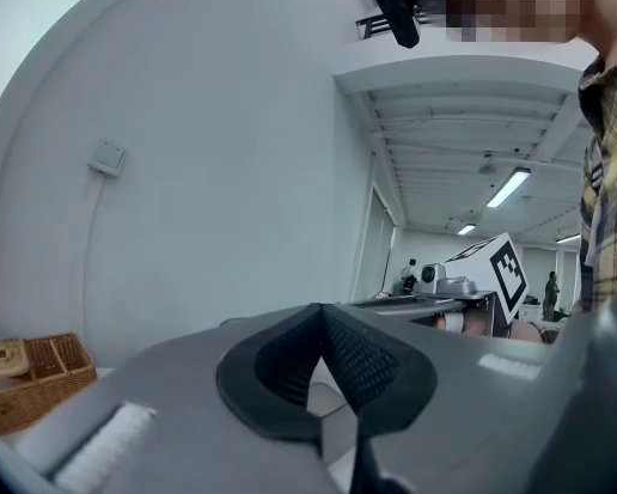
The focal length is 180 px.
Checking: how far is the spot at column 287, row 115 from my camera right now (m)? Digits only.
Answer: 0.737
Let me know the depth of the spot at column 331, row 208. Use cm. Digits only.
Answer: 127.8
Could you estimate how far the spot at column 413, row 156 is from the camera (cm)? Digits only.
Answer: 197.4
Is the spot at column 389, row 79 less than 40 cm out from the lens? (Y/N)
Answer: N
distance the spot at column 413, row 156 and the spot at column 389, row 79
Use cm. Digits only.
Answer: 140.1
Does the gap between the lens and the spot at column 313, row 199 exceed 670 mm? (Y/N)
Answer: Y
